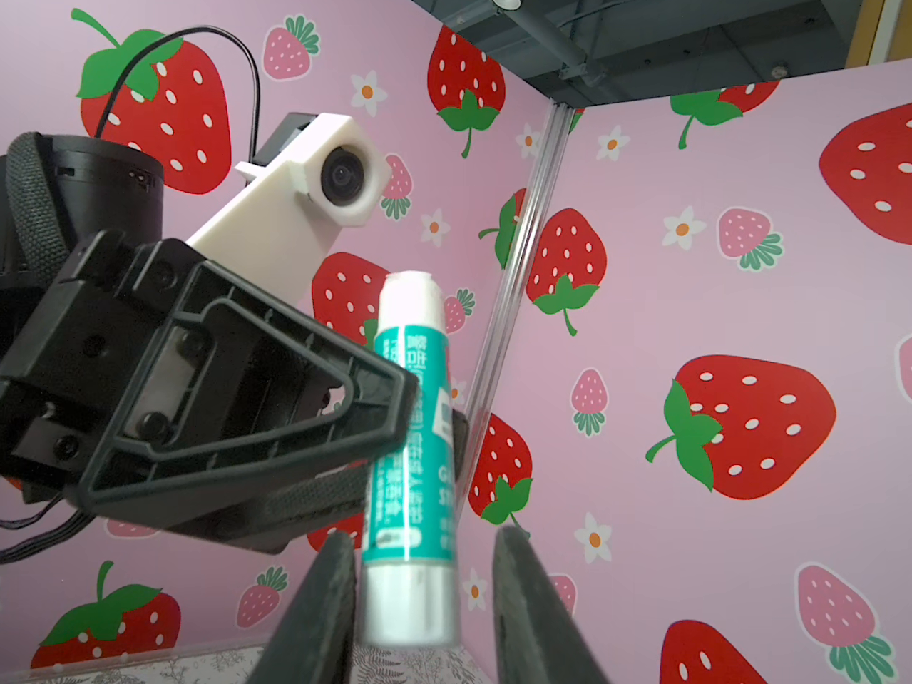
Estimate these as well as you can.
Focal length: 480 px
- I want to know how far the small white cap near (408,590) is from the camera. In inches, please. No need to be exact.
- around 3 inches
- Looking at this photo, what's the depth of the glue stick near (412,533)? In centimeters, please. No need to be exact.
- around 9 centimeters
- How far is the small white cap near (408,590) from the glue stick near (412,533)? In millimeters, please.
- around 9 millimeters
